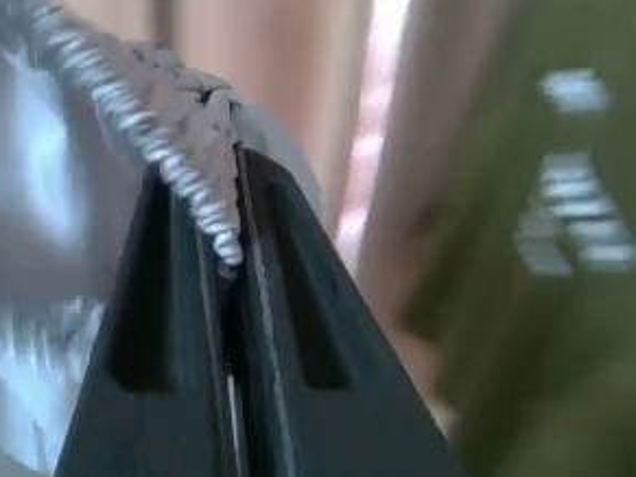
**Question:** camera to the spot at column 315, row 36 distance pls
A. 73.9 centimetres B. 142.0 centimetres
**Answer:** A. 73.9 centimetres

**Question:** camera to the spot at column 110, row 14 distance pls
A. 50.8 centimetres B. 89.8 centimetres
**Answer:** B. 89.8 centimetres

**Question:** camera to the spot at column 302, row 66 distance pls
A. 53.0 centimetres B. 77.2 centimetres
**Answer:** B. 77.2 centimetres

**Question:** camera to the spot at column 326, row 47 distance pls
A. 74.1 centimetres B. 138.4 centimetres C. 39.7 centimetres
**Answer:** A. 74.1 centimetres

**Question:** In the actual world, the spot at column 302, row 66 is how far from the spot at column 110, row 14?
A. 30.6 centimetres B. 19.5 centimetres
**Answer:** A. 30.6 centimetres

